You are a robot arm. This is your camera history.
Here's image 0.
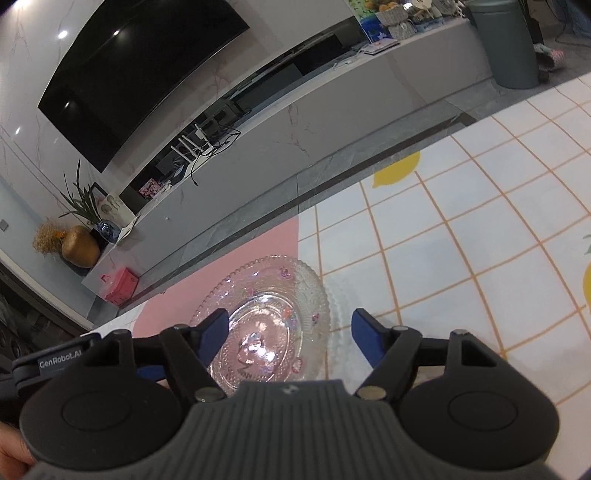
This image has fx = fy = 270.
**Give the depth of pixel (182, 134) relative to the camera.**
roughly 1.381 meters

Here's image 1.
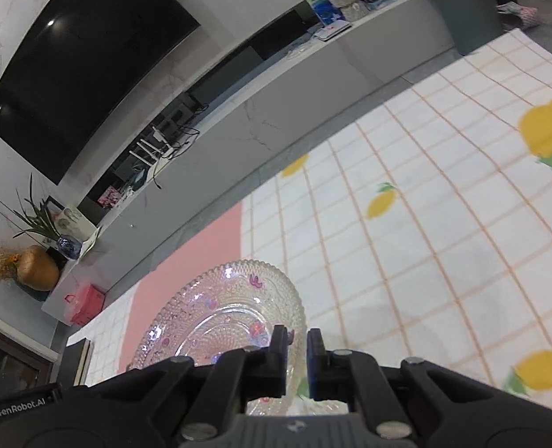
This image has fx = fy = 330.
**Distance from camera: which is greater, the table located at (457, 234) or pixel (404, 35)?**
pixel (404, 35)

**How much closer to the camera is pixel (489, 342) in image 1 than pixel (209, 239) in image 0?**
1.253 meters

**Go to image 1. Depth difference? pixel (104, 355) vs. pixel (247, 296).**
roughly 0.369 meters

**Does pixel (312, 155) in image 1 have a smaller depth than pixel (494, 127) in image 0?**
no

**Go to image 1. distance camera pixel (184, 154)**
roughly 1.503 meters

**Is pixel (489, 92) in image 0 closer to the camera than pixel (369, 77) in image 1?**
yes

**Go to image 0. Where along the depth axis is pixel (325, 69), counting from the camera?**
roughly 1.163 meters

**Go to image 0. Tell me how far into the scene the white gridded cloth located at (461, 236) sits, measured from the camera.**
roughly 0.153 meters

